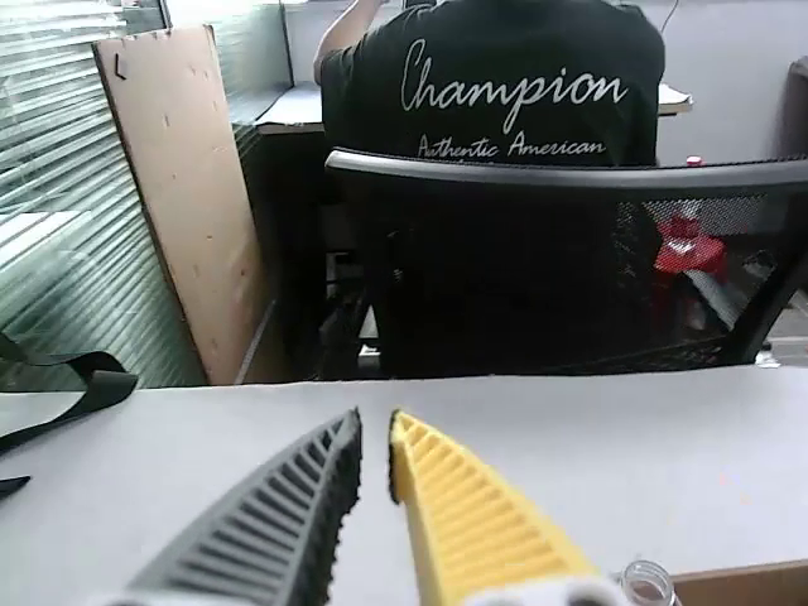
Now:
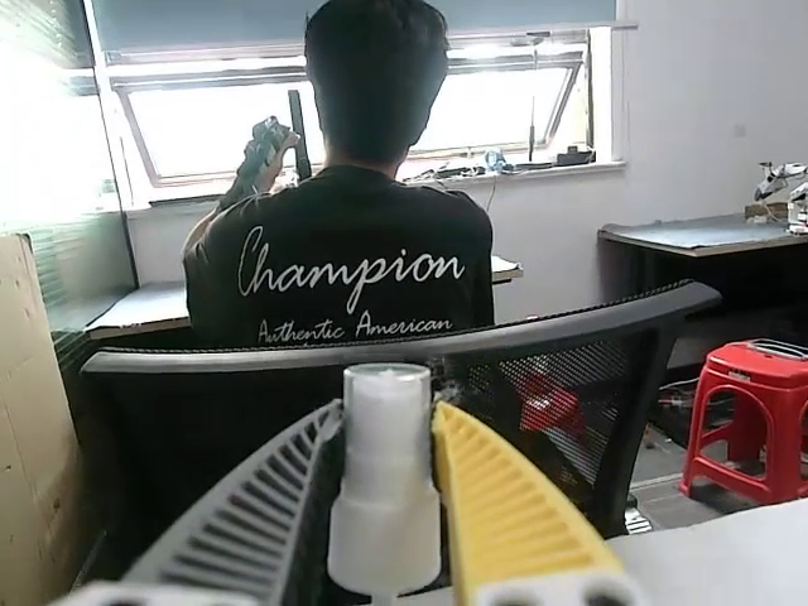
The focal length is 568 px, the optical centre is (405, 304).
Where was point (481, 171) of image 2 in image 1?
out of view
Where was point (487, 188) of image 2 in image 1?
[669, 2]
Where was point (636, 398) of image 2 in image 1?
[799, 252]
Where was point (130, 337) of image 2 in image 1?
[294, 135]
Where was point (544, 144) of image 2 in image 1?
out of view
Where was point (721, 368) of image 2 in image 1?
out of view
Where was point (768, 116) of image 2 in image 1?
out of view
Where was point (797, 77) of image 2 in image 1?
out of view
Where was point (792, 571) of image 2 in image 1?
out of view
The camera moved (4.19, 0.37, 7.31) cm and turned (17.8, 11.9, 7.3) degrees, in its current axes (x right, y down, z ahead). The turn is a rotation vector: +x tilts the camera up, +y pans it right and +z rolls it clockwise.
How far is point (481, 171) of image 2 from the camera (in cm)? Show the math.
Match in image 1: out of view, so can't triangulate
Depth by eye ≈ 217.3 cm
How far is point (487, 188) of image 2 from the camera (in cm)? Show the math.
Match in image 1: (669, 2)
Lens distortion: small
With the camera's turn undone = (669, 2) rotated by (-17.8, -11.9, -7.3) degrees = (494, 194)
Shift in x = 494 - 487 = 7 px, too small to triangulate
Depth by eye ≈ 213.0 cm
